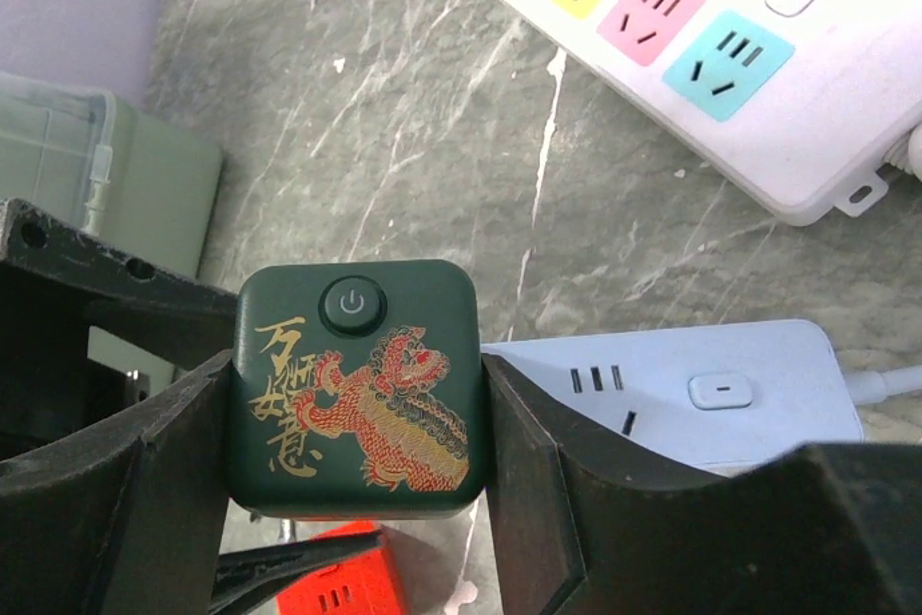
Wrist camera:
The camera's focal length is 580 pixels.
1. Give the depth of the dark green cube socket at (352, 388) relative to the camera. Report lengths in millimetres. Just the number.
124
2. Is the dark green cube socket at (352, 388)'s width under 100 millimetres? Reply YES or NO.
YES.
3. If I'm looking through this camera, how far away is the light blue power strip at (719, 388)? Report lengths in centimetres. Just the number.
16.5
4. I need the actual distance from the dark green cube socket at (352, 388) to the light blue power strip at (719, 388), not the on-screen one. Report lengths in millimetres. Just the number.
111
